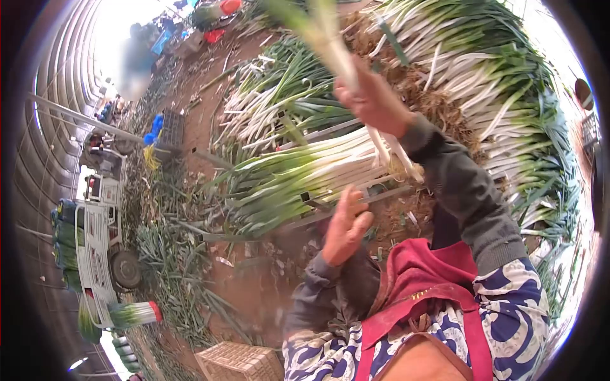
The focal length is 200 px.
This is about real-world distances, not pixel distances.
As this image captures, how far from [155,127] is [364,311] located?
184.4 cm

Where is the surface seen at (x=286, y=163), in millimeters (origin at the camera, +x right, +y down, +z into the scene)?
(-88, -94, 752)

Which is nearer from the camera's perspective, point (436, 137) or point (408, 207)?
point (436, 137)

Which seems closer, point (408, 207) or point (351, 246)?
point (351, 246)

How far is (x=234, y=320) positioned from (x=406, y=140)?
1.33 m

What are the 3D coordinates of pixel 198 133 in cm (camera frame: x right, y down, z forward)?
(-89.2, -43.3, 134.0)

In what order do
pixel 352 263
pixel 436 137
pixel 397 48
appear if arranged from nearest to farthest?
pixel 436 137, pixel 352 263, pixel 397 48

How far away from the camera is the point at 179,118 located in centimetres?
143.4

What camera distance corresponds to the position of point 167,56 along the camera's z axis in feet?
7.00

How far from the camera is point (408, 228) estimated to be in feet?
2.46

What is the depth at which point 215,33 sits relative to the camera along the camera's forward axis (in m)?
1.65

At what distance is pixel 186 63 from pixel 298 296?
277.4 centimetres

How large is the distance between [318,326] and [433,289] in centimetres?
22.9

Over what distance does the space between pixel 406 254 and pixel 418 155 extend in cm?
41.2

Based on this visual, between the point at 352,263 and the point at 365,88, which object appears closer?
the point at 365,88

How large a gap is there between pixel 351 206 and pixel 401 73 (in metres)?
0.72

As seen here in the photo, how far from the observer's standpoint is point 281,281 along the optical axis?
915mm

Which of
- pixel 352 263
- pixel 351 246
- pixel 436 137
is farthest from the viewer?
pixel 352 263

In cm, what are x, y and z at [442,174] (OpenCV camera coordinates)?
(17.9, -1.8, 21.8)

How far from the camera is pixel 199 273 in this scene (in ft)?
3.57

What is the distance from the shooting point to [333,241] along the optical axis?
0.33m

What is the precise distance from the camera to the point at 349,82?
0.22 meters

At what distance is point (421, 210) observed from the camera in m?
0.74
